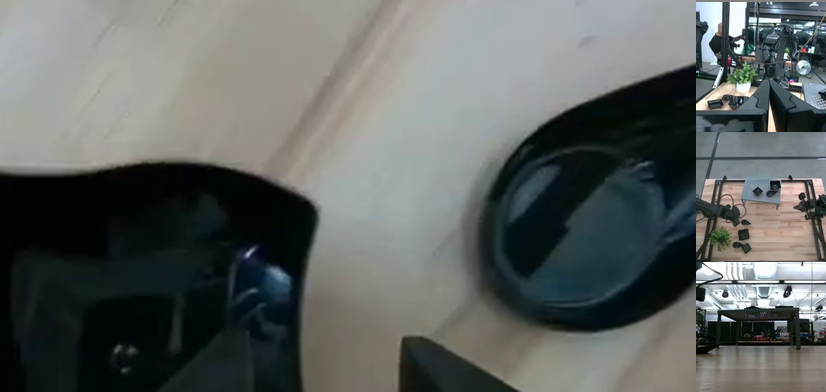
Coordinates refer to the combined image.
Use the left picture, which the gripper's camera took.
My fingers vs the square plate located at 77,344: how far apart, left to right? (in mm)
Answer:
left: 54
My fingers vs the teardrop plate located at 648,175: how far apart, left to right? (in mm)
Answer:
right: 82
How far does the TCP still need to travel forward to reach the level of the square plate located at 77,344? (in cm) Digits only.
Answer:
4.1
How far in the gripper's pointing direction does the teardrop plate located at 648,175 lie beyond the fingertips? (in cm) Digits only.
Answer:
6.7
